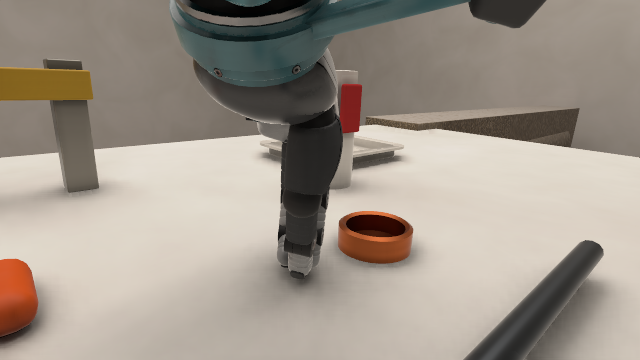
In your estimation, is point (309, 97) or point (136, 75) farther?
point (136, 75)

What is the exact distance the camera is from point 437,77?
298.9 centimetres

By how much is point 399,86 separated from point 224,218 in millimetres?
3185

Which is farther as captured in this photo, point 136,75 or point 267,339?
point 136,75

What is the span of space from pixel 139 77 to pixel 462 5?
265.8 centimetres

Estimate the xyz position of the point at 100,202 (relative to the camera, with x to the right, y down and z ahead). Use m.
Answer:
(-0.226, 0.023, 0.366)

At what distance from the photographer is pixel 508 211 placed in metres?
0.385

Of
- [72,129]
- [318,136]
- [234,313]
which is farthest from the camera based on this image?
[72,129]

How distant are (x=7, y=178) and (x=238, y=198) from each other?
293 millimetres

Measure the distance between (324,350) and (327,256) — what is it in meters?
0.098

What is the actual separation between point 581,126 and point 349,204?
256.3cm

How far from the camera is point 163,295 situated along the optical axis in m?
0.218

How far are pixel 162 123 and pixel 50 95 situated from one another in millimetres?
3067

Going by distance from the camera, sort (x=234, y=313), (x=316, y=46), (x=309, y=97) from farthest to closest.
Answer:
1. (x=234, y=313)
2. (x=309, y=97)
3. (x=316, y=46)

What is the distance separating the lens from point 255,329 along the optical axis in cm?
19.2

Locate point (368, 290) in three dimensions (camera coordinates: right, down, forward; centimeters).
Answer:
(3.2, 7.2, 23.1)

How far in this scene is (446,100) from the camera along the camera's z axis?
2.962 m

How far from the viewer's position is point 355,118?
1.377ft

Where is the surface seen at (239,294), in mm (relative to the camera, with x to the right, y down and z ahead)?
(-50, 71, 222)

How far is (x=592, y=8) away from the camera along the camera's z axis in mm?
2170

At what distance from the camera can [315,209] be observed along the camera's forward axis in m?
0.195

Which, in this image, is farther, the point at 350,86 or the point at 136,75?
the point at 136,75

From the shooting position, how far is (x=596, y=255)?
237 millimetres
